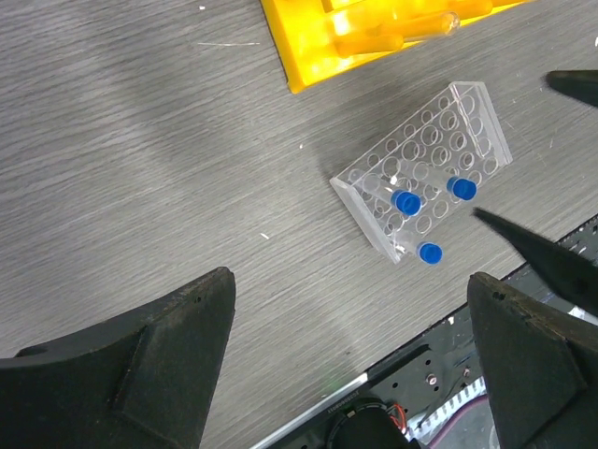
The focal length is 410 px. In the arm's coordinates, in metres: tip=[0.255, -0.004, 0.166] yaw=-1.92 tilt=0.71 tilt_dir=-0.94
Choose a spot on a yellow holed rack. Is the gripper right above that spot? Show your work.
Yellow holed rack: pixel (333, 35)
Where the gripper would land: (257, 194)
Error right in the picture ~ 0.052 m
Error up in the picture ~ 0.103 m
Picture right, in the arm's axes = (cos(yaw), sin(yaw)) = (cos(-1.92), sin(-1.92)) = (-0.342, -0.940)
Picture up, in the arm's axes = (-sin(yaw), cos(yaw)) = (0.940, -0.342)
Move = error right * picture right + error up * picture up = 0.052 * (-0.342, -0.940) + 0.103 * (0.940, -0.342) = (0.079, -0.084) m
New position = tip + move = (0.255, -0.004) + (0.079, -0.084) = (0.334, -0.088) m
Distance to move = sqrt(0.079**2 + (-0.084)**2) = 0.115 m
Lined up (within 0.02 m)? 0.115 >= 0.02, so no
